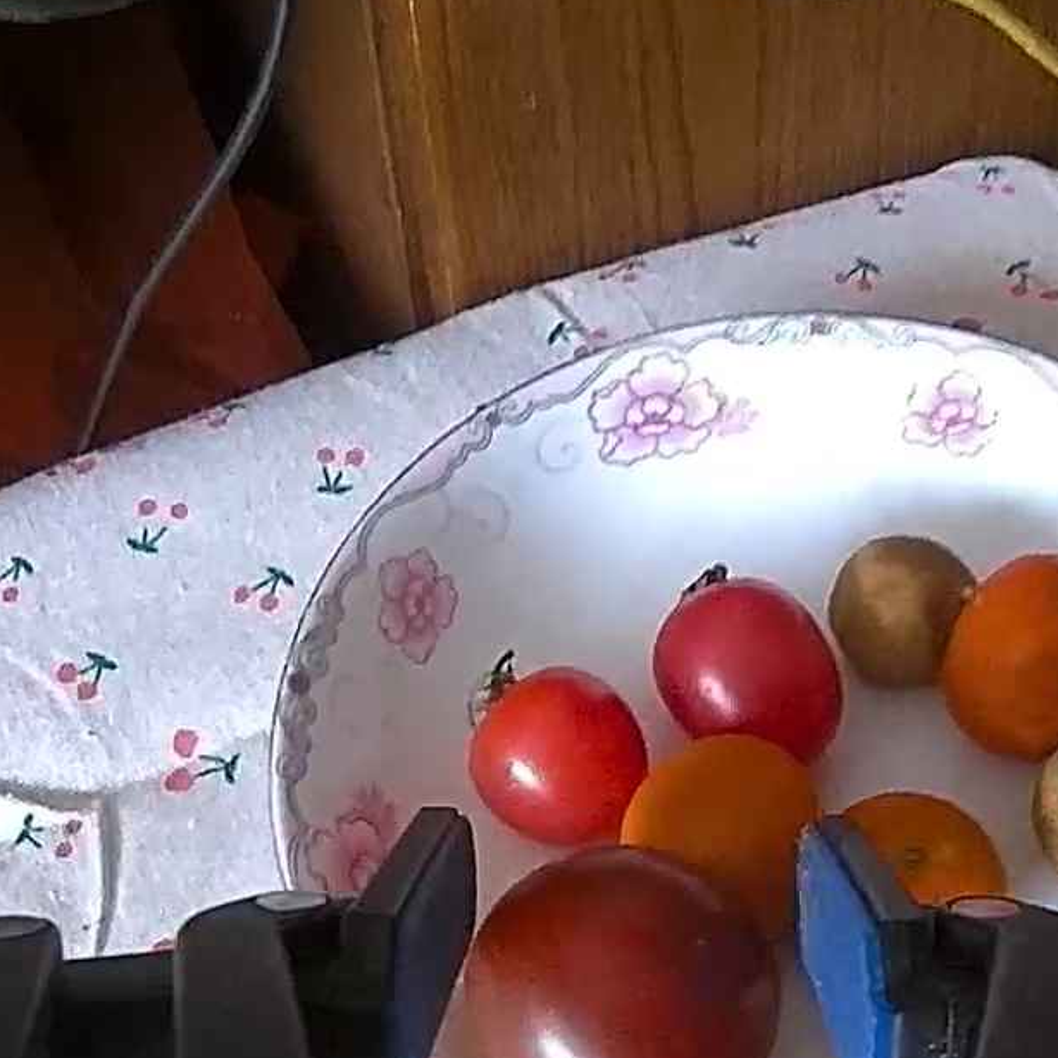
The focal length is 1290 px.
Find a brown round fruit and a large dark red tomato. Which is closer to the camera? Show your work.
Brown round fruit: pixel (898, 610), depth ≈ 22.0 cm
Large dark red tomato: pixel (622, 1003), depth ≈ 15.0 cm
Compare the depths: 15.0 < 22.0
Closer: large dark red tomato
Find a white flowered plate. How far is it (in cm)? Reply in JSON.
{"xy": [752, 366], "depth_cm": 25.7}
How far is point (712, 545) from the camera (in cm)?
25.2
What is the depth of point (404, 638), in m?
0.23
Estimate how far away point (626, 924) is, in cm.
15.5
